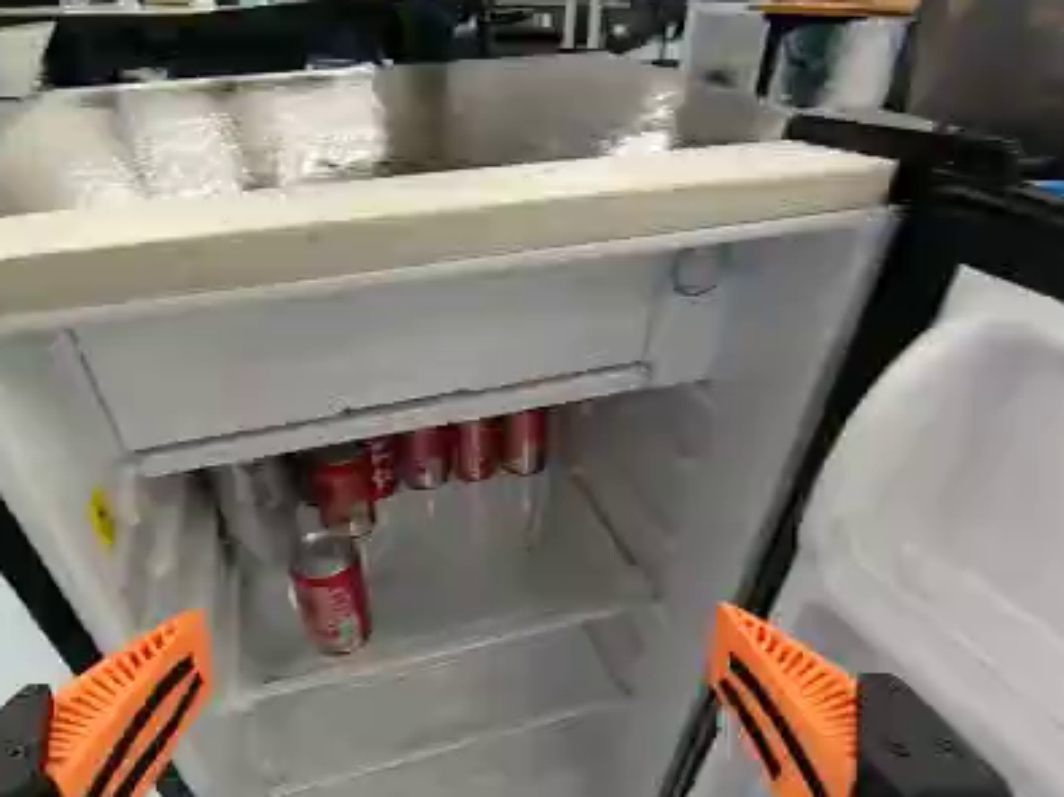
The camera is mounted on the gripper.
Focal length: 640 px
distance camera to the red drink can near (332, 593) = 50.9 centimeters.
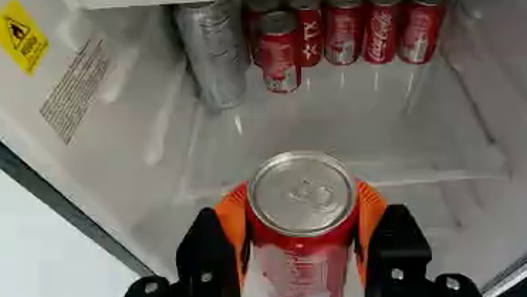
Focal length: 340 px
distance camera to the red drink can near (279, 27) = 42.8 centimeters.
